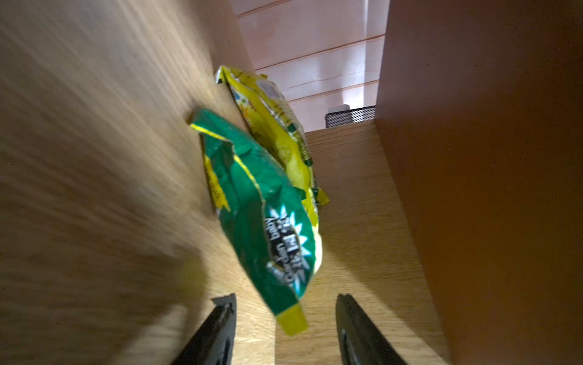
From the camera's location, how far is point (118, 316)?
0.062 m

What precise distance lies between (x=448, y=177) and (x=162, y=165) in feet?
0.526

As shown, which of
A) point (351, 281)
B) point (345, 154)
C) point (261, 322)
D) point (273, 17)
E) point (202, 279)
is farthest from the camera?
point (273, 17)

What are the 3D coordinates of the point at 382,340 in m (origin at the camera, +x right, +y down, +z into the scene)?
(0.031, 0.045, 0.065)

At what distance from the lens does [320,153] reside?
0.888ft

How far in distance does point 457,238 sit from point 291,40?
0.327m

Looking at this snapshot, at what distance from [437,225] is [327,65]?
29.6 centimetres

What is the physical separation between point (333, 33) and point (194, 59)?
11.15 inches

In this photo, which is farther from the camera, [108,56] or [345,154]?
[345,154]

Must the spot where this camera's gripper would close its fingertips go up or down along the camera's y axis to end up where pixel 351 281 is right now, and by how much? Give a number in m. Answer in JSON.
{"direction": "down", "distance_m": 0.032}

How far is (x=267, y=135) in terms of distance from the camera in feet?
0.511

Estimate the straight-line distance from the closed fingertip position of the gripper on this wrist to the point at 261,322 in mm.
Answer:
88

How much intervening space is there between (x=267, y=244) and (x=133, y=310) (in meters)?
0.048

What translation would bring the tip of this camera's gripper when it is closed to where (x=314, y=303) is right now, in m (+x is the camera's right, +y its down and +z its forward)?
(0.026, 0.050, 0.093)

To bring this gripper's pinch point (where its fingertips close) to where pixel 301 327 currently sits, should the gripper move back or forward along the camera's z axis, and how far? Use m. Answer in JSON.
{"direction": "back", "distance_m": 0.019}

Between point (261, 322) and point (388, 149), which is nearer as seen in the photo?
point (261, 322)

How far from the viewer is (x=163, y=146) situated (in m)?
0.083

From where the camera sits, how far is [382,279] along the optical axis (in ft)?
0.606

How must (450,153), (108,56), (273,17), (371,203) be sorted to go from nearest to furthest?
(108,56), (450,153), (371,203), (273,17)

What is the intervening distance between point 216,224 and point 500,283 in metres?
0.148

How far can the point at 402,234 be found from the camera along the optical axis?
0.198 m

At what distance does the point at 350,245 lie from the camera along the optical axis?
20.6 cm

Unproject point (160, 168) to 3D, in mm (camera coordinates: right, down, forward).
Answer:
(-50, -7, 81)

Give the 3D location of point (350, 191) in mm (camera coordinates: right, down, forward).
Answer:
(74, 5, 235)

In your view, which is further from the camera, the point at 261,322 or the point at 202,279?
the point at 261,322

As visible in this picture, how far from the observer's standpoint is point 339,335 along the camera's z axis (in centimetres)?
9.5

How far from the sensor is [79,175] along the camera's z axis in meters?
0.055
